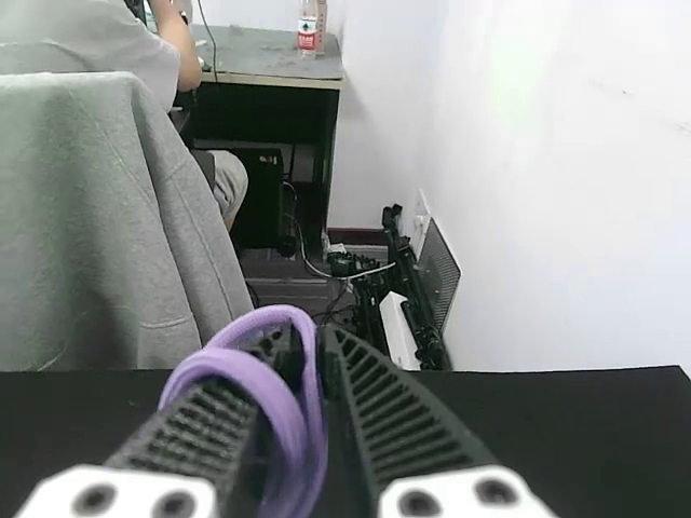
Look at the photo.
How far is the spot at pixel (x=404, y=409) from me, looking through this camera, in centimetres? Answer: From the lens, the spot at pixel (x=404, y=409) is about 9.8cm away.
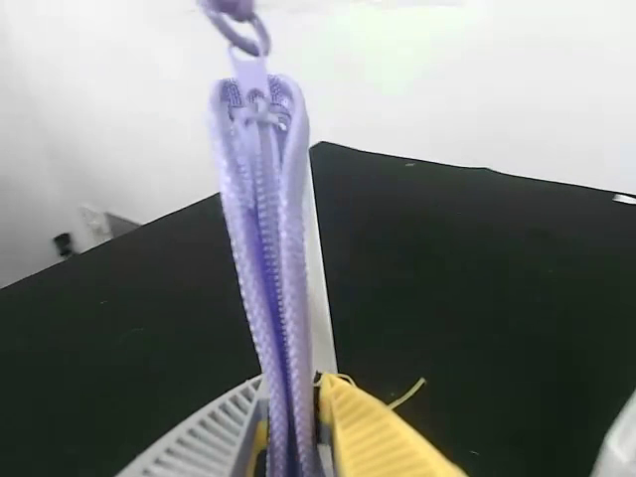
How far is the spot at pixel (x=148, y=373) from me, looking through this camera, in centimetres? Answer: From the lens, the spot at pixel (x=148, y=373) is about 29.8cm away.
